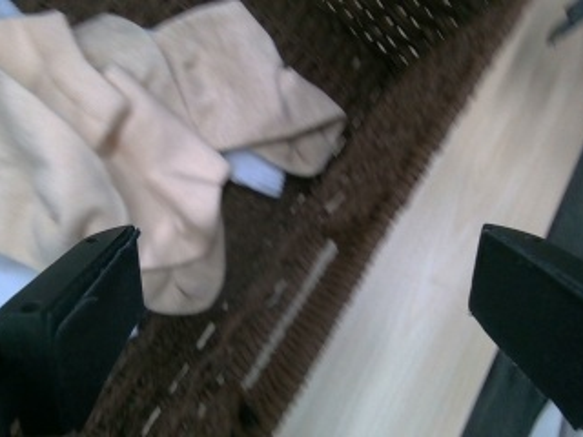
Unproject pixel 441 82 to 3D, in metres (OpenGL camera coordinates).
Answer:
(0.069, 0.063, -0.186)

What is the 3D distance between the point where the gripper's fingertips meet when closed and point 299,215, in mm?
119

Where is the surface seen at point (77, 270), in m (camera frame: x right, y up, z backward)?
(-0.039, -0.010, -0.070)

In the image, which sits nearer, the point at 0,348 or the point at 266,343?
the point at 0,348

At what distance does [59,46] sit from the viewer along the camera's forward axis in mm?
185

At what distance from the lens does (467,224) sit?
0.982ft

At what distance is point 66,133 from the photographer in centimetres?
15.7

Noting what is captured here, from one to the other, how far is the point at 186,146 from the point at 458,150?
20.6 cm

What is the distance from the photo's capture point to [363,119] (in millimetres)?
272

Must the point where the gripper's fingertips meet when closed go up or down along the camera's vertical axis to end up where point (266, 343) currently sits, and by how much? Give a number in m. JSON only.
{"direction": "down", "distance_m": 0.043}

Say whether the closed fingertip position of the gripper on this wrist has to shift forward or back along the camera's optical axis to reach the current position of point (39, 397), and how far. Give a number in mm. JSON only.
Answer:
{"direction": "back", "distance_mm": 54}

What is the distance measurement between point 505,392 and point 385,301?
0.655 ft

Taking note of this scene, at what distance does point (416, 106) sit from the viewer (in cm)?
19.4

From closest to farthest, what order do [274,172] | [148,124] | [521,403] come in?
[148,124] < [274,172] < [521,403]

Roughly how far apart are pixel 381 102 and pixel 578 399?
0.689 feet

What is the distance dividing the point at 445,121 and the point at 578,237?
0.34m

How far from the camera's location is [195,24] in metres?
0.22

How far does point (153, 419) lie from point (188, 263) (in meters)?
0.09

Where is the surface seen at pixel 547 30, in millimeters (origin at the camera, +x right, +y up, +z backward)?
(220, 163, -353)

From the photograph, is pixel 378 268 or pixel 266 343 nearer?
pixel 266 343

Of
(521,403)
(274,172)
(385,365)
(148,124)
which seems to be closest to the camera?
(148,124)

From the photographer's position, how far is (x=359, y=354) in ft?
0.85

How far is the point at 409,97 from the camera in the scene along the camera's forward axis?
214 mm

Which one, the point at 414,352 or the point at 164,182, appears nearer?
the point at 164,182

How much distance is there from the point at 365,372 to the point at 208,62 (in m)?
0.21

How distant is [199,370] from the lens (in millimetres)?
197

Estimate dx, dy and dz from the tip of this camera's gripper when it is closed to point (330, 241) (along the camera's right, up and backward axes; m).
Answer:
(0.014, -0.002, -0.059)
